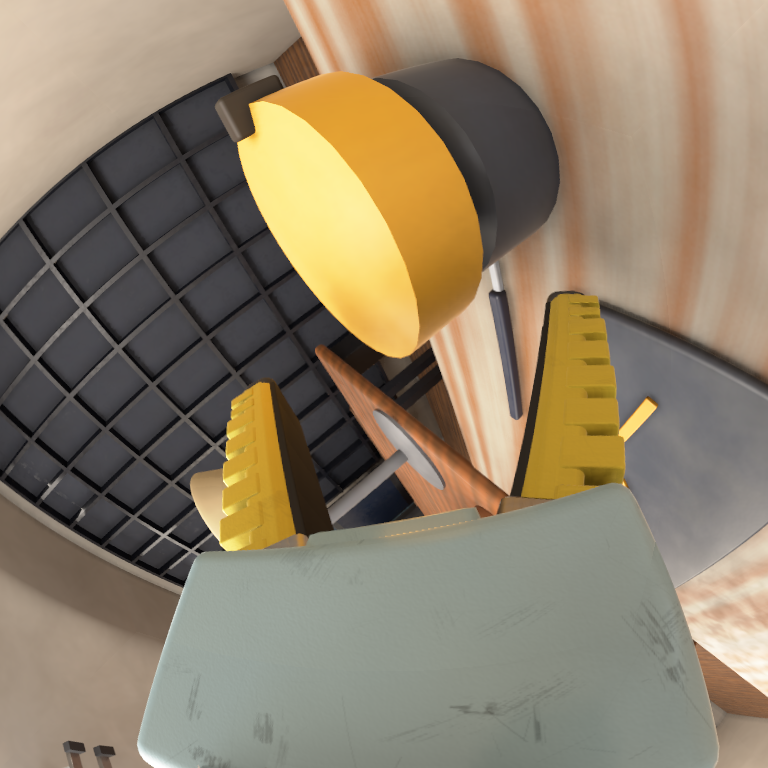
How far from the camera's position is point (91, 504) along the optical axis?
1.591 m

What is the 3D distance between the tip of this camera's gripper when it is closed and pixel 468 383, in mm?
224

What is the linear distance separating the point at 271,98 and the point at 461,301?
0.308 ft

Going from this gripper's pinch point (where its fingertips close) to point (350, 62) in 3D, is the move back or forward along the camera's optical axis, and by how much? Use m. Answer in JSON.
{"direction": "forward", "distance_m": 0.020}

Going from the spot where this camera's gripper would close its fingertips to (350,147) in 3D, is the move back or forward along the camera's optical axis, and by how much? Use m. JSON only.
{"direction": "back", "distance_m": 0.060}

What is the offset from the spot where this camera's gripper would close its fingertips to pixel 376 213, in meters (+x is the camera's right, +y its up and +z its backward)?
(-0.013, 0.036, 0.054)

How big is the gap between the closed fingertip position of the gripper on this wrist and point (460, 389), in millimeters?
249

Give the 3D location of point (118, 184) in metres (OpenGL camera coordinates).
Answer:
(-1.172, 0.881, -1.146)

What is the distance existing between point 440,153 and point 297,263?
99mm

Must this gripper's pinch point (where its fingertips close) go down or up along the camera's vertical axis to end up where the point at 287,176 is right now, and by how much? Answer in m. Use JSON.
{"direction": "up", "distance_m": 0.062}

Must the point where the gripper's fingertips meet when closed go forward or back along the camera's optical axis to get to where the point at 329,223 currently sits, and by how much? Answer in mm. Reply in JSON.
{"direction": "back", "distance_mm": 34}

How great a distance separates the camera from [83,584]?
1.547 meters

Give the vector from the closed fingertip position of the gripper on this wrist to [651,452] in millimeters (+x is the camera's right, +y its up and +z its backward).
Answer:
(147, -47, -33)

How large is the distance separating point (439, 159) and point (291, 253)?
97mm

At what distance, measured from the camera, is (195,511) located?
6.978ft

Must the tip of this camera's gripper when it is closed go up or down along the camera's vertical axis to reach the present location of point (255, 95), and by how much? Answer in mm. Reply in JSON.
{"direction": "up", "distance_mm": 91}

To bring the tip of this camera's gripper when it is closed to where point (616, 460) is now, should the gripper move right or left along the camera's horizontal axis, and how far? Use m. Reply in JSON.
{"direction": "right", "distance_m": 0.032}

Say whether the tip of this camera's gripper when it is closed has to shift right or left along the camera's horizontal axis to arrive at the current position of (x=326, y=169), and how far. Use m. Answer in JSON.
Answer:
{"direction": "left", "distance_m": 0.026}

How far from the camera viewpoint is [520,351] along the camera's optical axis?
0.244 metres

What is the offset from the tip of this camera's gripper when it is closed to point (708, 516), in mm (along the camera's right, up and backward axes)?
(187, -88, -10)
